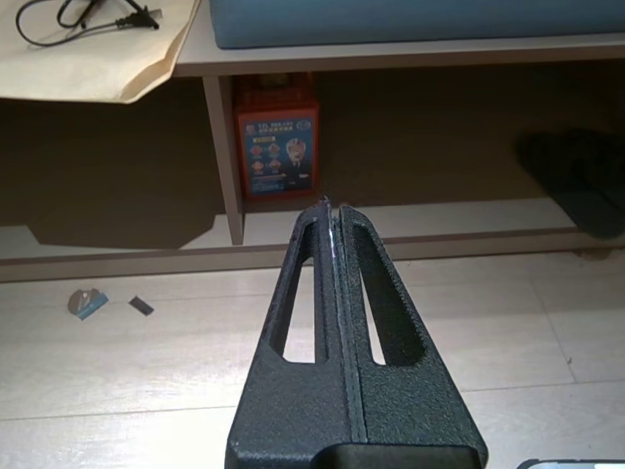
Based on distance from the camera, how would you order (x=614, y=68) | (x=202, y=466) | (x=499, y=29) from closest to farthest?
(x=499, y=29) → (x=202, y=466) → (x=614, y=68)

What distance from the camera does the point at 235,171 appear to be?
73.8cm

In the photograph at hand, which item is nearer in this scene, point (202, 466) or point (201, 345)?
point (202, 466)

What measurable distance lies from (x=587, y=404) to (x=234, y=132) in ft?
2.288

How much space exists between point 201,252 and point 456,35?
20.39 inches

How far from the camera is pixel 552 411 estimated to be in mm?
736

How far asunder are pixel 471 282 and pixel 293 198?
1.179ft

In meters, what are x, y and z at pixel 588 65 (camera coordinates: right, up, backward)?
(0.628, 0.384, -1.112)

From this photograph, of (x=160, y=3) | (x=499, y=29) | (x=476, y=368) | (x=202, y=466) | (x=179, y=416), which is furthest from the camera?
(x=476, y=368)

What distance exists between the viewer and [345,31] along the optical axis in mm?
566

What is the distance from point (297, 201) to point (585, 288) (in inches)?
21.41

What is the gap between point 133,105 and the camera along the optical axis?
1.038 meters

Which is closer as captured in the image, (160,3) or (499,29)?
(499,29)

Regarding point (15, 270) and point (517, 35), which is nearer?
point (517, 35)

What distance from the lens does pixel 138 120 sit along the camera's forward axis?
1.006 metres

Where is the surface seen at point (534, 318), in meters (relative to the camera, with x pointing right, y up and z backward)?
(0.383, -0.145, -0.836)

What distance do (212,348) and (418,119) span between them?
638 millimetres

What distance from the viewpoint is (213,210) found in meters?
0.864

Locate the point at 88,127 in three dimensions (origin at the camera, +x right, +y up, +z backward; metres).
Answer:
(-0.477, 0.227, -0.991)

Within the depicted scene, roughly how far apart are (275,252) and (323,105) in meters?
0.390

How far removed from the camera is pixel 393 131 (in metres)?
1.008

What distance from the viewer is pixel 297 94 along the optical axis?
780mm

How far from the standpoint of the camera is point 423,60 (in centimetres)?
58.3
